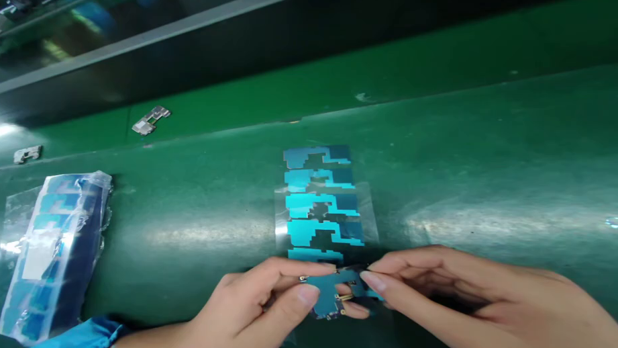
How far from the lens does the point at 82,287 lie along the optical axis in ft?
0.553

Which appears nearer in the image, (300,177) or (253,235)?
(253,235)

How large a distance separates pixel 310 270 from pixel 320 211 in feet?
0.267

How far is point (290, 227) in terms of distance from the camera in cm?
22.7

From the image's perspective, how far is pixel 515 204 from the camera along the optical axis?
0.847 ft

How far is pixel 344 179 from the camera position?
0.832ft

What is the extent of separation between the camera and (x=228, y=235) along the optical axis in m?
0.217

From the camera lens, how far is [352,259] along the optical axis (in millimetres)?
223

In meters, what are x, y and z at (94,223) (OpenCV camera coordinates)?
(-0.266, 0.085, 0.194)

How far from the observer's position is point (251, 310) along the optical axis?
138 mm

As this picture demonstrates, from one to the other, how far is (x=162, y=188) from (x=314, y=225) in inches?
7.55

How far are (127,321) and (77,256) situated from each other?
11.4 centimetres

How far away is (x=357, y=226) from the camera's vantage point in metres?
0.235

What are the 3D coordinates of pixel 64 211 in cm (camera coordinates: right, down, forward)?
(-29.3, 6.0, 17.2)

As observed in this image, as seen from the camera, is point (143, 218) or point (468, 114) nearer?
point (143, 218)

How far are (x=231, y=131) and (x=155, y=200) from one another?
0.512ft

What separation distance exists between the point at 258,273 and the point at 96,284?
0.748 ft

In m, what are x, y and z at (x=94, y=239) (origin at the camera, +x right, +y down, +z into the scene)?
(-0.262, 0.110, 0.188)

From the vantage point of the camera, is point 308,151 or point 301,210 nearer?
point 301,210

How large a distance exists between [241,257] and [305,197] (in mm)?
107

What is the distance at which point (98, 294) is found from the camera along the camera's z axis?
0.172 metres
